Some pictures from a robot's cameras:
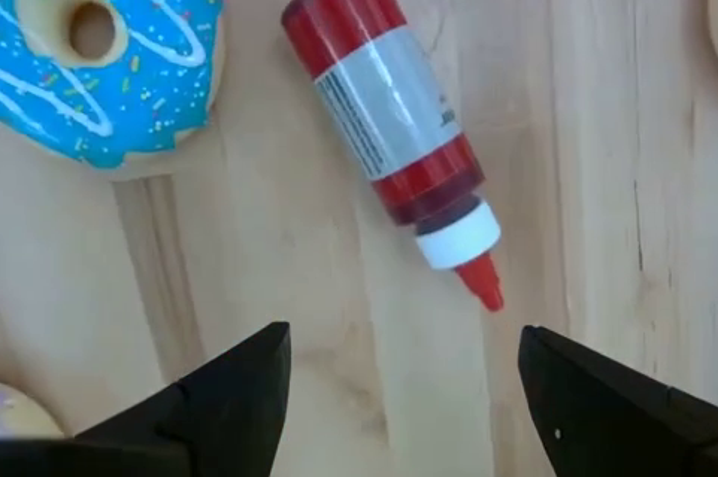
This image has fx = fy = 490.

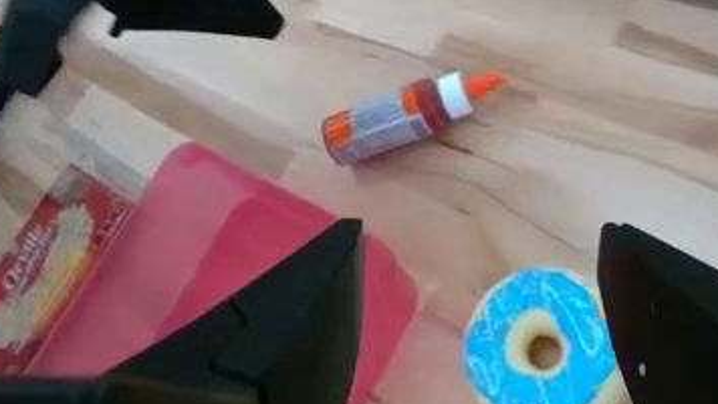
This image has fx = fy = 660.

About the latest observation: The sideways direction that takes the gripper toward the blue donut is right.
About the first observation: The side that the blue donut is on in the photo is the left.
